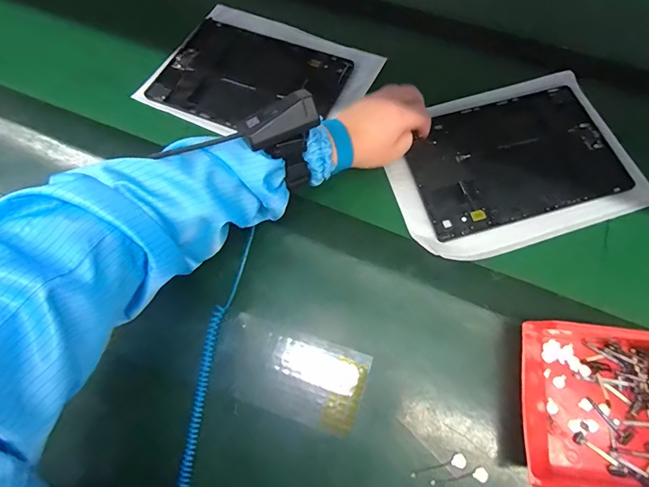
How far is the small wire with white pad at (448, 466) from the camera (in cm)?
34.4
